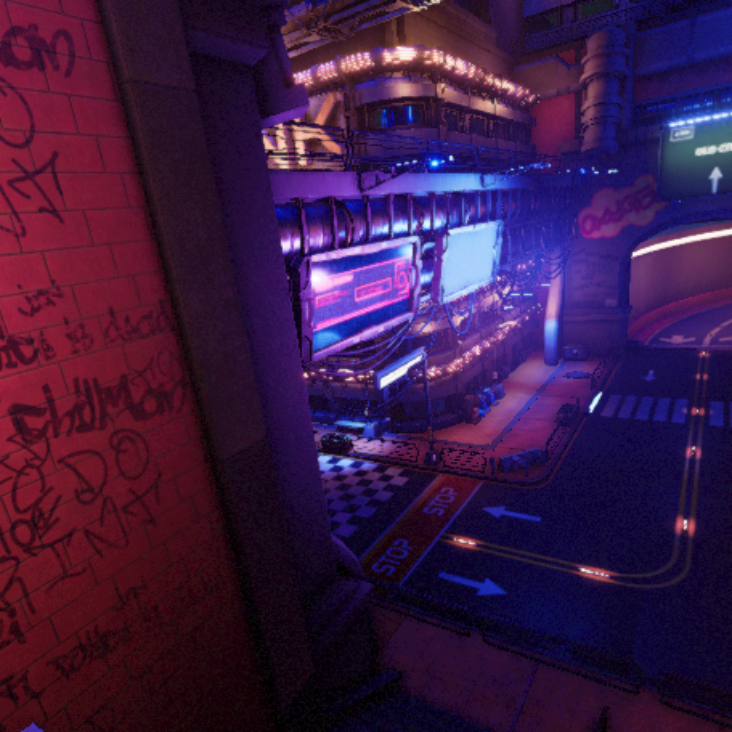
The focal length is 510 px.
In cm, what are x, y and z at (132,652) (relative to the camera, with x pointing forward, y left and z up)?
(837, 395, -486)

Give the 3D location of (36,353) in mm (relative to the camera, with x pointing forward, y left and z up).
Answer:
(7139, 4542, 142)

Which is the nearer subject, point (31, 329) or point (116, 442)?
point (31, 329)

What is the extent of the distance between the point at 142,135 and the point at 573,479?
1032 inches

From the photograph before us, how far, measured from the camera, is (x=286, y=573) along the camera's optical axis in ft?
36.4

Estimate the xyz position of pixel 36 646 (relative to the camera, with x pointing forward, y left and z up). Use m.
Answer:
(7.13, 4.74, -4.04)

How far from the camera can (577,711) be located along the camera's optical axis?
47.0 ft

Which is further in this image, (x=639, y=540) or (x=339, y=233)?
(x=639, y=540)

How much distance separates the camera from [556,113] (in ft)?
154

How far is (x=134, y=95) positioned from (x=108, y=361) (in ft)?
13.1

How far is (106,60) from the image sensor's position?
26.1 ft

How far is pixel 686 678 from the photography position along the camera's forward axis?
13624mm

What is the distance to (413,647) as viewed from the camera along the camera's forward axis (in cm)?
1739

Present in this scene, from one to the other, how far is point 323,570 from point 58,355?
9547mm

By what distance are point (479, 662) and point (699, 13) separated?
157 feet

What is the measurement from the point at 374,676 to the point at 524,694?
4645 mm

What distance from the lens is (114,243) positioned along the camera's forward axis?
8070 millimetres

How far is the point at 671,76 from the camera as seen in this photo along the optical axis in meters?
41.9

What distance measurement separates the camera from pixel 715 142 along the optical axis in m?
39.3

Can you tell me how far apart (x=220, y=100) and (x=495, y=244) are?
740 inches

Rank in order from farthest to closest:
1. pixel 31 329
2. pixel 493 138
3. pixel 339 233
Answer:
pixel 493 138
pixel 339 233
pixel 31 329

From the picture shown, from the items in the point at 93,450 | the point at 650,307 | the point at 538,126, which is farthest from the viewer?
the point at 650,307

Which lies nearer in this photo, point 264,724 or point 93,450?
point 93,450
